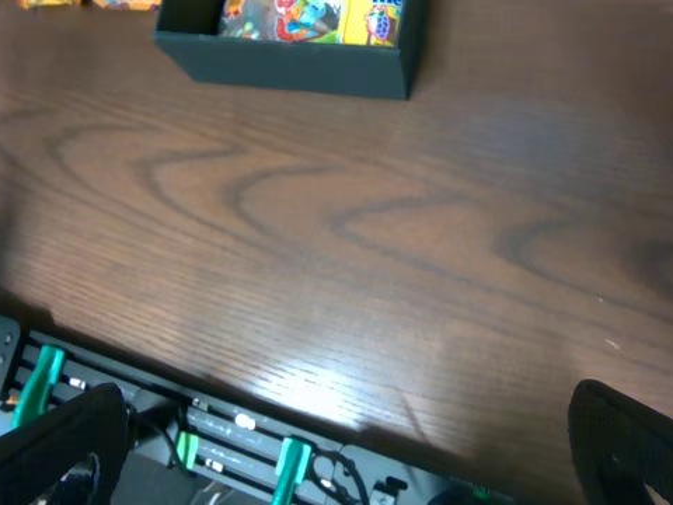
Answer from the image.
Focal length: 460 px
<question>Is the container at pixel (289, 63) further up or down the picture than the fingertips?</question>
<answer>up</answer>
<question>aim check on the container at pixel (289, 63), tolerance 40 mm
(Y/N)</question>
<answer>N</answer>
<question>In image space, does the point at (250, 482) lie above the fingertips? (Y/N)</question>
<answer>N</answer>
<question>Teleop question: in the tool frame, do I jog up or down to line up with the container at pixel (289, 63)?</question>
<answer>up</answer>
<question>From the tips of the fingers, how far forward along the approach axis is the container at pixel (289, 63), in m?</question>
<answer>0.314 m</answer>
